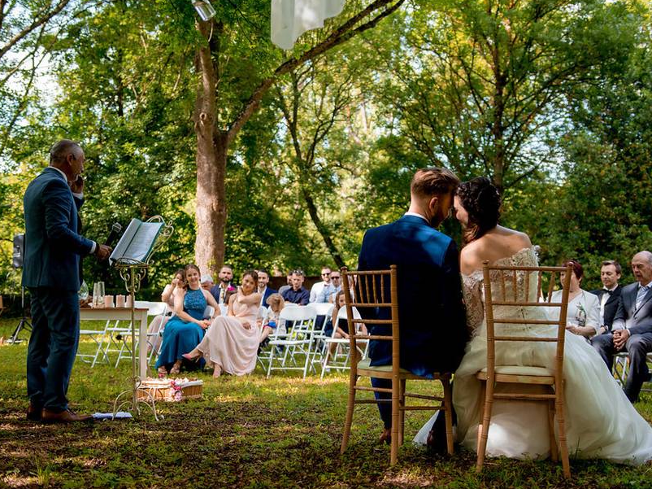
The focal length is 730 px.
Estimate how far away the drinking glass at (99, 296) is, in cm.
797.3
